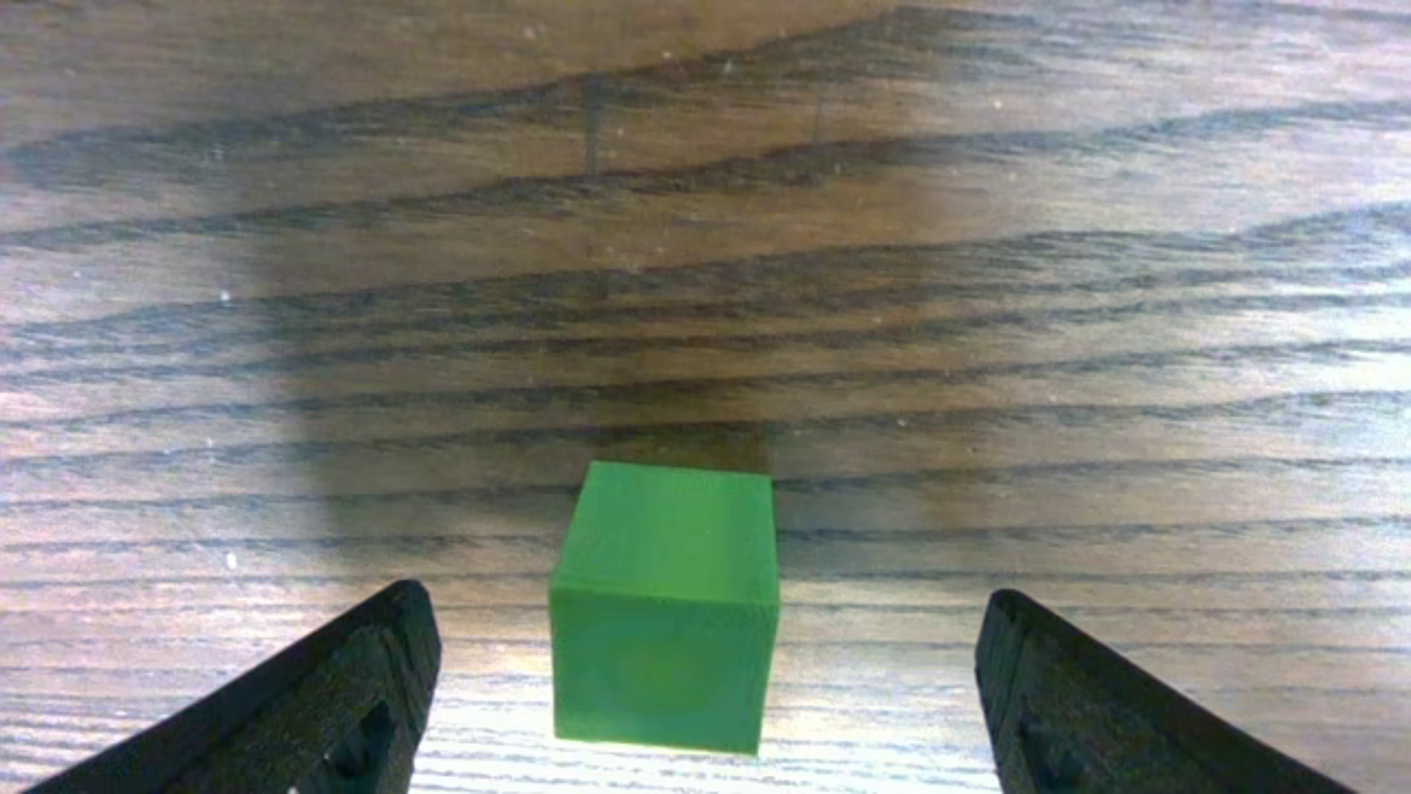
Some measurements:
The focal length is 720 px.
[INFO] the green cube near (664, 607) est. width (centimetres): 2.6
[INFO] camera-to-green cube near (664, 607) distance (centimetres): 8.0
